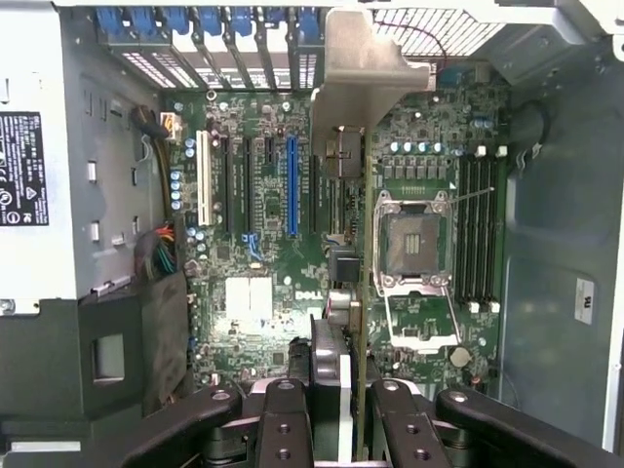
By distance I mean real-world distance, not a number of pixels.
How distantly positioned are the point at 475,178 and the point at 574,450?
321 millimetres

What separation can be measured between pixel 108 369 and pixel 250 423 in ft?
0.632

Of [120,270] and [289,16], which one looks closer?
[289,16]

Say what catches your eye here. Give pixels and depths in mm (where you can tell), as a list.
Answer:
- gpu (355,323)
- processor socket (409,239): 370 mm

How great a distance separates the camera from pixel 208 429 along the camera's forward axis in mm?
90

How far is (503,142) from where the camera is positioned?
14.29 inches

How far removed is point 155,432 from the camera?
81 mm

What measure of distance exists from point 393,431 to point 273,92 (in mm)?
332

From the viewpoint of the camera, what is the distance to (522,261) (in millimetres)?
344

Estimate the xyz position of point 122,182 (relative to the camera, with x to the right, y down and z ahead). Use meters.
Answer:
(-0.141, -0.041, 0.284)

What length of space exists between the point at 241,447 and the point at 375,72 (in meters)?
0.095

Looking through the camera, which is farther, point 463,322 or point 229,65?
point 463,322

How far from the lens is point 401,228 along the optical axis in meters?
0.368

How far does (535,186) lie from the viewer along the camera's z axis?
324 millimetres

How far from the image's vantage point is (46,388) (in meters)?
0.226

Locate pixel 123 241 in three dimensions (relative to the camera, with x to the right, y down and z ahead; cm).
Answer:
(-14.0, 0.2, 28.5)

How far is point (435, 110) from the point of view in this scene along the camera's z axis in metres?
0.361

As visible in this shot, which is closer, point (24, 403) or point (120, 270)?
point (24, 403)
